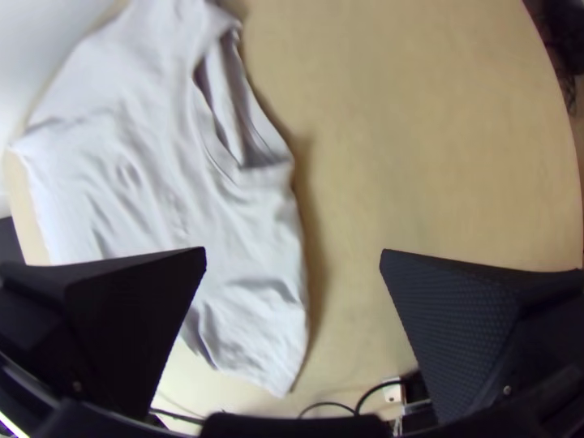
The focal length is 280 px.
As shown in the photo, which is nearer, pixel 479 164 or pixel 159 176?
pixel 479 164

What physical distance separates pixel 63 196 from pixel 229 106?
1.246ft

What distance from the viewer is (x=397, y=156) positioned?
0.250 m

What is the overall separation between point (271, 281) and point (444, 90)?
278mm

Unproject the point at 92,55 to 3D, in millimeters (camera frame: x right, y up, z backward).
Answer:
(-332, 255, -310)

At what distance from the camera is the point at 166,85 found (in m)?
0.290

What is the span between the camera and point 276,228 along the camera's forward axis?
0.299m

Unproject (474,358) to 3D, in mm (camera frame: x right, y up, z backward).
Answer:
(44, -36, -51)

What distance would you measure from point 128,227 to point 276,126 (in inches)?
10.26

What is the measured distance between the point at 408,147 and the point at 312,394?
35.4 cm

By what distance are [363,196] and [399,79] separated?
12.2 cm

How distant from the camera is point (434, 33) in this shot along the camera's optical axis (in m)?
0.206

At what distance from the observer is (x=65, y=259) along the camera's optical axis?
43.8 centimetres

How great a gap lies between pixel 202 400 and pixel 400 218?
470mm

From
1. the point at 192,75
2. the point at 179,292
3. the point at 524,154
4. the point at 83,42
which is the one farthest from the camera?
the point at 83,42

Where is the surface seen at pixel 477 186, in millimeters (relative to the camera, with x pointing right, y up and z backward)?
(187, 27, -236)

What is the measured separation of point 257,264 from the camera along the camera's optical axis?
316 millimetres

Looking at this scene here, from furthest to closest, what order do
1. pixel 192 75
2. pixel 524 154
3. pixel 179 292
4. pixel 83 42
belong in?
pixel 83 42 > pixel 192 75 > pixel 524 154 > pixel 179 292

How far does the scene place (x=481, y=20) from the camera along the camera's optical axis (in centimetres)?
18.5

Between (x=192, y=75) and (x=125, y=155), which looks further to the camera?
(x=125, y=155)

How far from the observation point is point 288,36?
0.797 ft

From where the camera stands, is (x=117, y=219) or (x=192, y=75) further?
(x=117, y=219)

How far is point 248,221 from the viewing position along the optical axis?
0.305 meters
